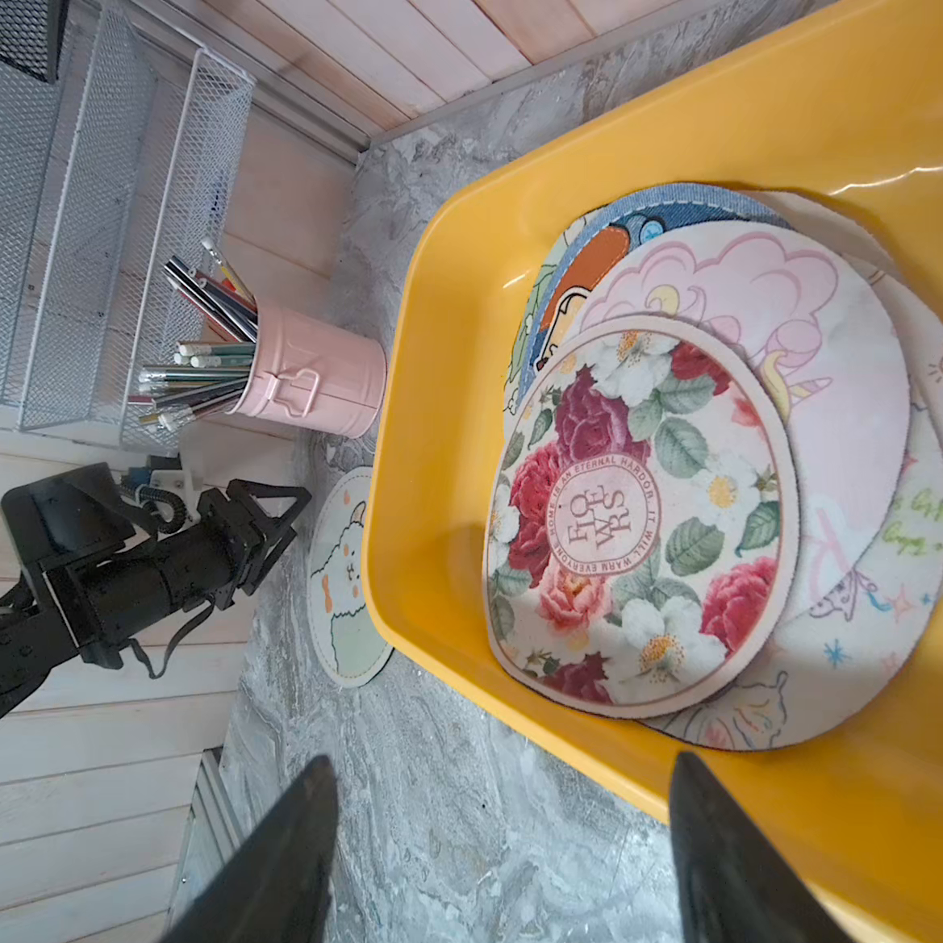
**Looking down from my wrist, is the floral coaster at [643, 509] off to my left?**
No

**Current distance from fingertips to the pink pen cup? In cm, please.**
Approx. 41.3 cm

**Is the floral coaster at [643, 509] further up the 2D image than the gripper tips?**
Yes

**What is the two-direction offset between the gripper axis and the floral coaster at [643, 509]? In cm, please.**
Right by 6.0 cm, down by 3.6 cm

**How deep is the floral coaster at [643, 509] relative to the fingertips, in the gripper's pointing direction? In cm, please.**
Approx. 15.7 cm

